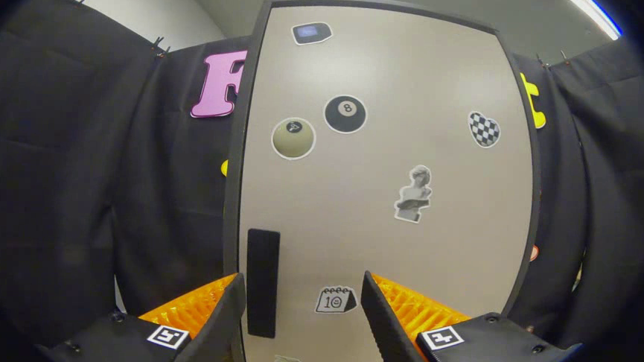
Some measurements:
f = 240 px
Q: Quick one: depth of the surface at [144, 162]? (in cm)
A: 74.8 cm
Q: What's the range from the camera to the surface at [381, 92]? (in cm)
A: 24.5 cm
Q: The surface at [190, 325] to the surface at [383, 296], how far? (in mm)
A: 95 mm
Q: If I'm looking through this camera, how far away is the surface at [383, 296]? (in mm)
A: 112 mm
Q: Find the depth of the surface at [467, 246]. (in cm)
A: 22.7 cm
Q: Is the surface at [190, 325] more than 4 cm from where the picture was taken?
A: yes
